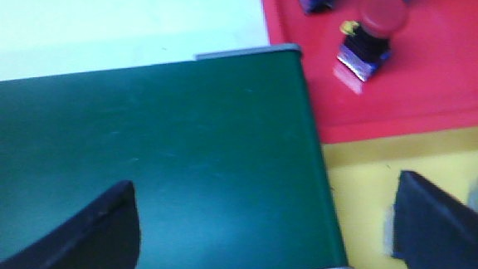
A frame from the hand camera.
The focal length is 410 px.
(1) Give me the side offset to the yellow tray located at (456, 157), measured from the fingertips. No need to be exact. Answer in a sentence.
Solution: The lateral offset of the yellow tray located at (456, 157) from the gripper fingertips is 16 cm right.
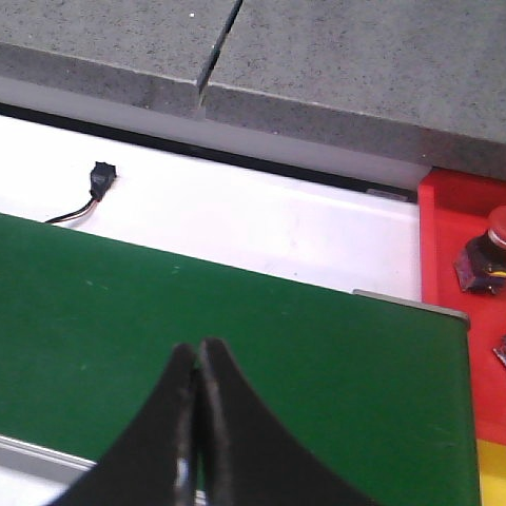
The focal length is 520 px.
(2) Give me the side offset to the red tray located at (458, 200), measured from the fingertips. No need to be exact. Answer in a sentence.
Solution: The lateral offset of the red tray from the gripper fingertips is 24 cm right.
